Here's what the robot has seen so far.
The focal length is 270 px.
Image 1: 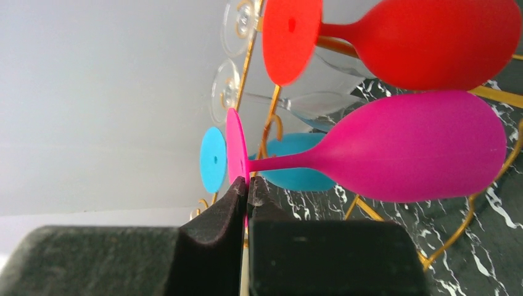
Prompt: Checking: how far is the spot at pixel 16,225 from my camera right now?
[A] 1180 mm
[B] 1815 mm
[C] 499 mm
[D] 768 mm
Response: D

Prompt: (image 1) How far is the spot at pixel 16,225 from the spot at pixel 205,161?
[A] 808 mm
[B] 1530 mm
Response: A

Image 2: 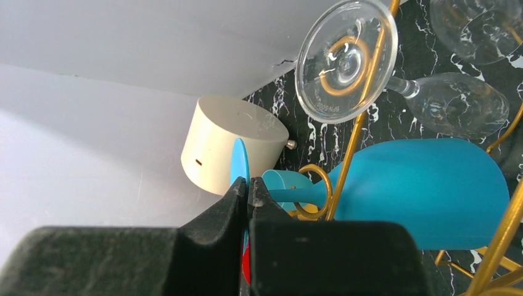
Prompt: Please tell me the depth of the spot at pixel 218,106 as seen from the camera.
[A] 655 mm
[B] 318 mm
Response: A

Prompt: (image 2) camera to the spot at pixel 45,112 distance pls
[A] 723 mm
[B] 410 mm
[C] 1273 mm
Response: A

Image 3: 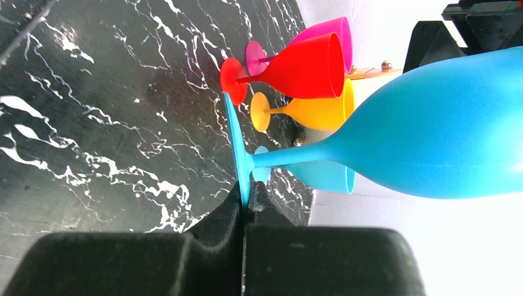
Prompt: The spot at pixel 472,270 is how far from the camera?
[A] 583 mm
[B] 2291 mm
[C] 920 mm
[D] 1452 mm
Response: A

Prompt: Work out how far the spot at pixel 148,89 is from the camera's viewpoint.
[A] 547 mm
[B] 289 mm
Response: B

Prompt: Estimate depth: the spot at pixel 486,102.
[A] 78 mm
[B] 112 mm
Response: B

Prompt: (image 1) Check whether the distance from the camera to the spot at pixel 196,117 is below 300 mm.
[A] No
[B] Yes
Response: A

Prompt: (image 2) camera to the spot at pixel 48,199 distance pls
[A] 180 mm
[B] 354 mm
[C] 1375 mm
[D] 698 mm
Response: D

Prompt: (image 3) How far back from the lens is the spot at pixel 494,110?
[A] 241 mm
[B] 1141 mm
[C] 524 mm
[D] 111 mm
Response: D

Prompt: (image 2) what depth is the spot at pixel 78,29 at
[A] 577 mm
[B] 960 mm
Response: A

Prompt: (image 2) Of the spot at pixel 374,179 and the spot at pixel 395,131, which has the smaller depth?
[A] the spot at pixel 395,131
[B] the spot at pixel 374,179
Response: B

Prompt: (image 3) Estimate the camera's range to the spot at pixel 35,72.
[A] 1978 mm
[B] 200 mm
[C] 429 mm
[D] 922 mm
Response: B

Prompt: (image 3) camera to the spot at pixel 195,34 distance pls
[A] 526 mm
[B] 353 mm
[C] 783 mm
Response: B

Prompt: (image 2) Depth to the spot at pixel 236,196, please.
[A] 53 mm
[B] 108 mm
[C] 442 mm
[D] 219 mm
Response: B

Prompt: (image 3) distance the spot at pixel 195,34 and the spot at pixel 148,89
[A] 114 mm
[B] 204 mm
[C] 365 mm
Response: A

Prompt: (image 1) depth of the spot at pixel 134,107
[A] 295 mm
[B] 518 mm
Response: B

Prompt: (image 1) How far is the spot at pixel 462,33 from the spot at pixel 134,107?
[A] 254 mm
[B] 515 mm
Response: B

